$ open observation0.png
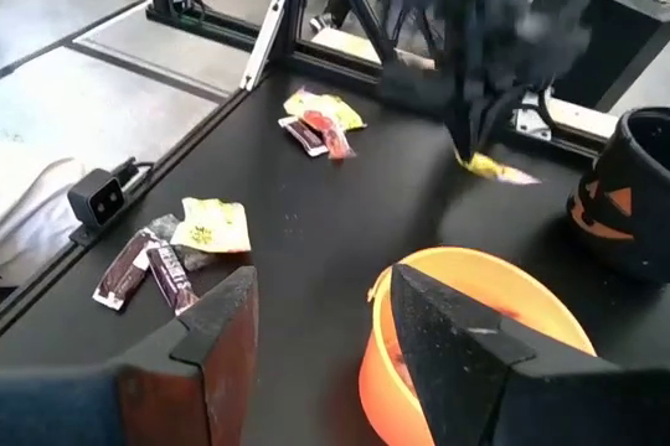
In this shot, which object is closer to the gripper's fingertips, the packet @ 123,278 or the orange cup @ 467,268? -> the orange cup
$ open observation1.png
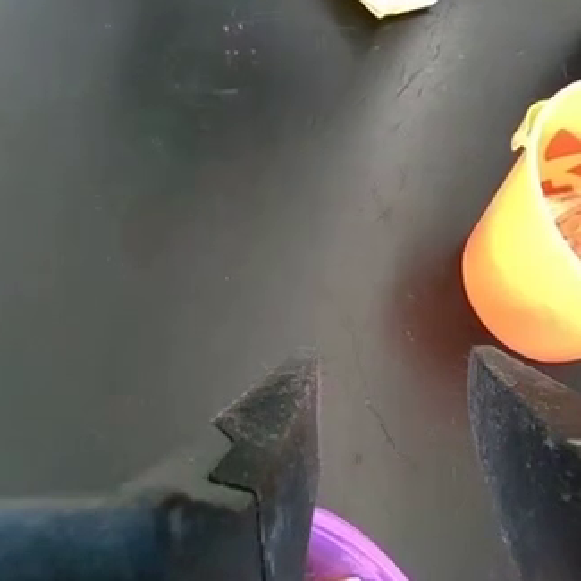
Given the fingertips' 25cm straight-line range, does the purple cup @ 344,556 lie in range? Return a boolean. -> true
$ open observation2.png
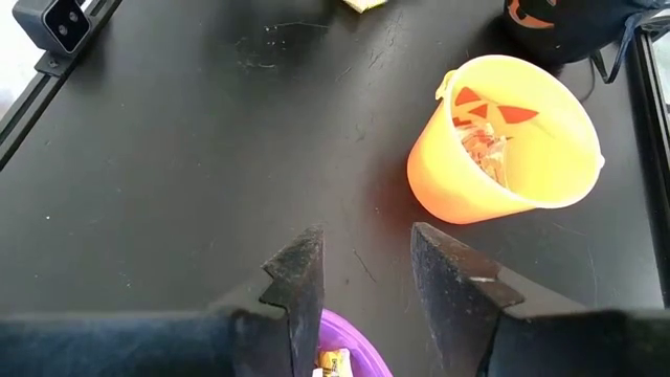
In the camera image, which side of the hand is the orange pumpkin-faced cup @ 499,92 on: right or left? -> right
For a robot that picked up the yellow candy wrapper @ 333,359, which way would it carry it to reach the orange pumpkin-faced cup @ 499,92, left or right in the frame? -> right
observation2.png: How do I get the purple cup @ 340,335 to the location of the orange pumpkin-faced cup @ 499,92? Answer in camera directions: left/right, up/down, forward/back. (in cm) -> 16.0cm to the right, then 18.2cm up, then 13.5cm forward
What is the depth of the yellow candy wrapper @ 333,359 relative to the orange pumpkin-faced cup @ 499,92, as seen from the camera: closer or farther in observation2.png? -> closer
